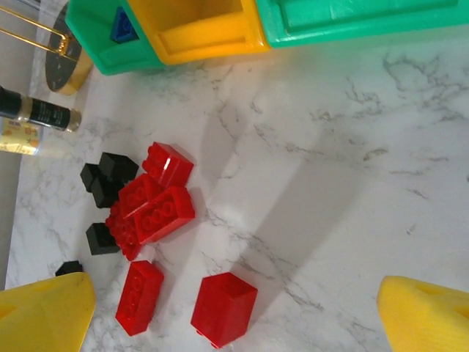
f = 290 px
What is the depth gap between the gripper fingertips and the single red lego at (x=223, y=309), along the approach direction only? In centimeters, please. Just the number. 7.4
